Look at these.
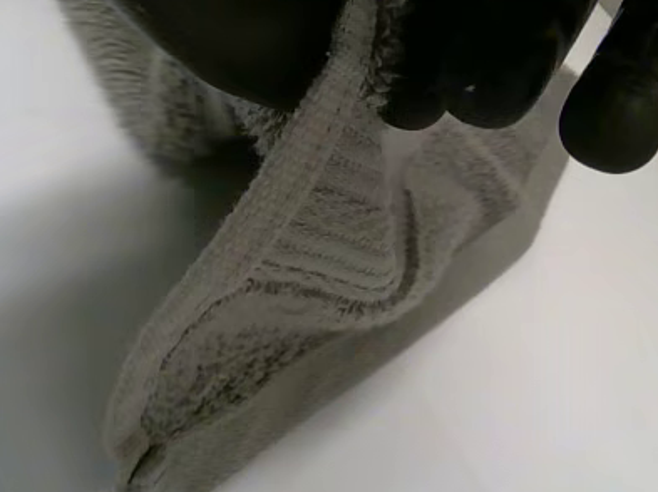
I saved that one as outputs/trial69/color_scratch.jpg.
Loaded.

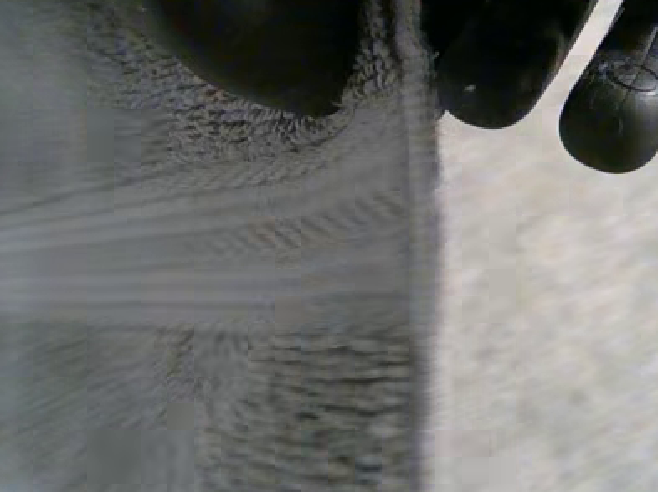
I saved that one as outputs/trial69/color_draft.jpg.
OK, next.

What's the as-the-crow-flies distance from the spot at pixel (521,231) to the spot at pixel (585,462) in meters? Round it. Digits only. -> 0.24
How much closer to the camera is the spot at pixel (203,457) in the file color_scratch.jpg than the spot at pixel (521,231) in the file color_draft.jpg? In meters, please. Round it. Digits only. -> 0.50
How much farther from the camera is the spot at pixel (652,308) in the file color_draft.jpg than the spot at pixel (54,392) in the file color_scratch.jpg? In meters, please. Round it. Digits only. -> 0.50
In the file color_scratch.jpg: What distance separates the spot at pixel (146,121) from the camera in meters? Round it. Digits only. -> 0.20
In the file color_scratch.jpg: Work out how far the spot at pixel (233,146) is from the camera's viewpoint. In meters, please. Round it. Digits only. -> 0.21
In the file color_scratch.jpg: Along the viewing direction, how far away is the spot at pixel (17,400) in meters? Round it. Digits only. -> 0.15
